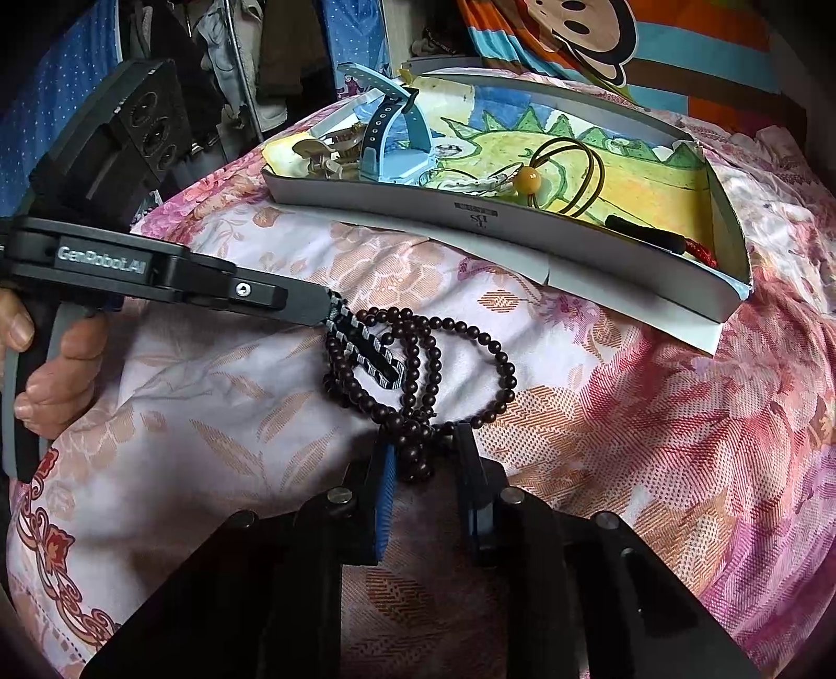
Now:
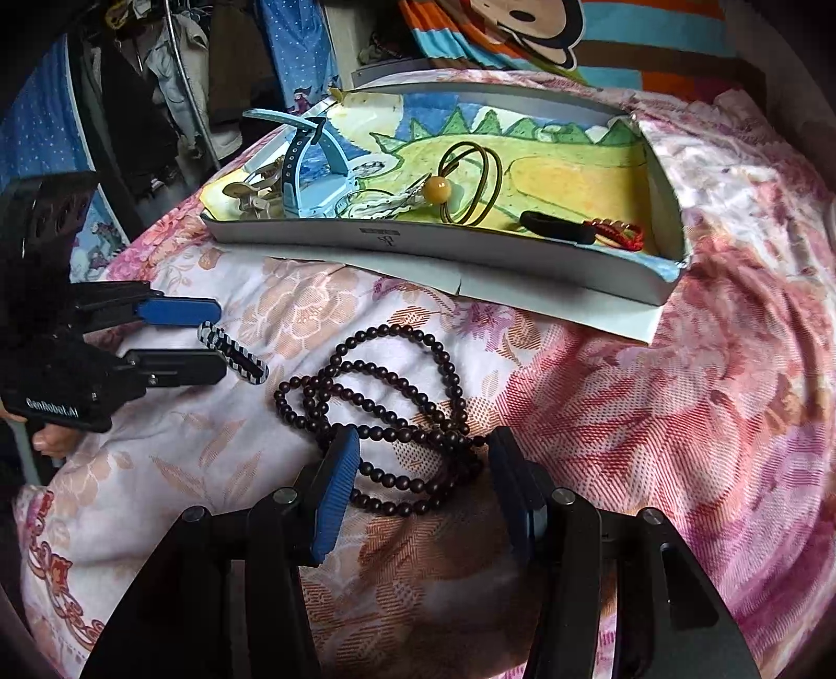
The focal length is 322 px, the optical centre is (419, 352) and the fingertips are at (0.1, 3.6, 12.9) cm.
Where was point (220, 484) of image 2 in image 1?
[280, 463]
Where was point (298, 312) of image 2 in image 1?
[377, 279]
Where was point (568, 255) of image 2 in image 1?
[656, 261]
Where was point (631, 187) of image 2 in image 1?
[697, 210]
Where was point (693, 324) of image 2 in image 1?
[748, 344]
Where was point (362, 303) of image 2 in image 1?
[447, 280]
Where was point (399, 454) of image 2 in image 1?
[485, 440]
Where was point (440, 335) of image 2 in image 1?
[528, 322]
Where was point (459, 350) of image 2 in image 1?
[550, 338]
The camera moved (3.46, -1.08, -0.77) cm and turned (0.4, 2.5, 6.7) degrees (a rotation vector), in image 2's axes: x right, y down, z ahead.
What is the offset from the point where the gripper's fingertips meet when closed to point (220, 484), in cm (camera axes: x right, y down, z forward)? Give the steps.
Same point in image 1: (280, 463)
Lens distortion: too large to triangulate
Depth ≈ 11.0 cm
Right of the camera ≈ -8.6 cm
Down from the camera ≈ 5.7 cm
From the fingertips = (right, down, depth) - fingertips = (-8.6, 5.7, 11.0) - (0.1, 3.6, 12.9) = (-8.7, 2.1, -1.9) cm
Between the fingers? no
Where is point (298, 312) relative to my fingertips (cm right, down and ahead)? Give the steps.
Same point in image 1: (377, 279)
Lens distortion: too large to triangulate
Depth ≈ 17.1 cm
Right of the camera ≈ -6.9 cm
Down from the camera ≈ -2.3 cm
From the fingertips = (right, down, depth) - fingertips = (-6.9, -2.3, 17.1) - (0.1, 3.6, 12.9) = (-7.0, -5.9, 4.2) cm
Between the fingers? no
